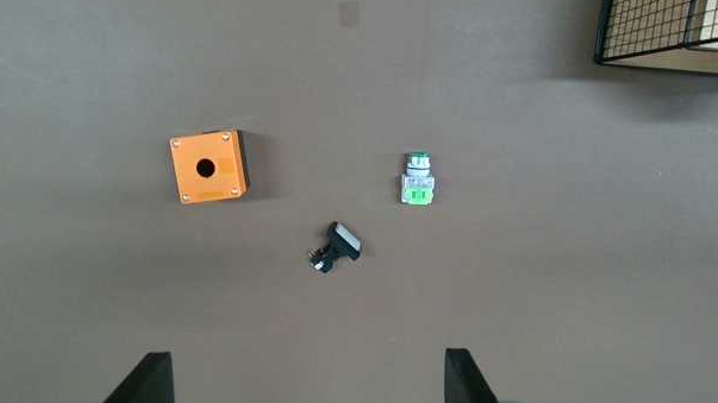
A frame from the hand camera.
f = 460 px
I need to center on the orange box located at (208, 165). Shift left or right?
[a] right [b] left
b
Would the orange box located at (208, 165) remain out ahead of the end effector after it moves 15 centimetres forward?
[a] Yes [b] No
a
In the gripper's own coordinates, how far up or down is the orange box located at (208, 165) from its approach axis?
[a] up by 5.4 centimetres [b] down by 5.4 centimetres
a
